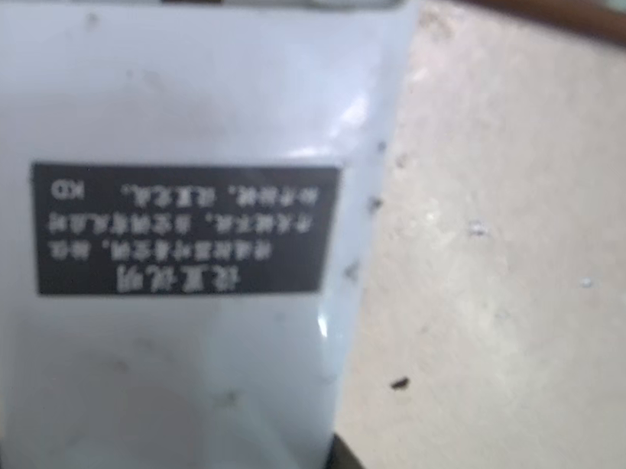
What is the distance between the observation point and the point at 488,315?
11.8 cm

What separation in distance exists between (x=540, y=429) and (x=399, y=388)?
36 millimetres

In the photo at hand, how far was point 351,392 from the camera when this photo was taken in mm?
123

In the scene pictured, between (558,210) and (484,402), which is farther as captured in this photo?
(484,402)

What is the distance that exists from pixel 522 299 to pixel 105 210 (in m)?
0.086

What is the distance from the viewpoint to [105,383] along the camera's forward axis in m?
0.069

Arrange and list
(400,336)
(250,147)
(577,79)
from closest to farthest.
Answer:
1. (250,147)
2. (577,79)
3. (400,336)

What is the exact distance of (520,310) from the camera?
0.118m

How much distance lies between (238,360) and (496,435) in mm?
86

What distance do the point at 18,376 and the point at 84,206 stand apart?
2.6 centimetres

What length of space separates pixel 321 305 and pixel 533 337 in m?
0.064

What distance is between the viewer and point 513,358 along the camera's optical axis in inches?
4.97

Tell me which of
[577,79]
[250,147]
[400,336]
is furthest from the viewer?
[400,336]

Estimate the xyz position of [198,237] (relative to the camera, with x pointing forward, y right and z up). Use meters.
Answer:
(0.064, -0.015, 0.000)

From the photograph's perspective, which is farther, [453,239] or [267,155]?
[453,239]

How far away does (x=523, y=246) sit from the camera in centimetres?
10.9

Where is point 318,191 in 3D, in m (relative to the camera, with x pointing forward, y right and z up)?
(0.067, 0.000, 0.005)

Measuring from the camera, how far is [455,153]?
95 millimetres

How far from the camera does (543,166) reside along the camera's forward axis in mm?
100

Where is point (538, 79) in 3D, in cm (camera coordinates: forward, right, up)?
(9.0, 3.3, 2.3)

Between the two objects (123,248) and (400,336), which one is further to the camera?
(400,336)

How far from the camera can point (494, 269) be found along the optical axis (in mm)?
111
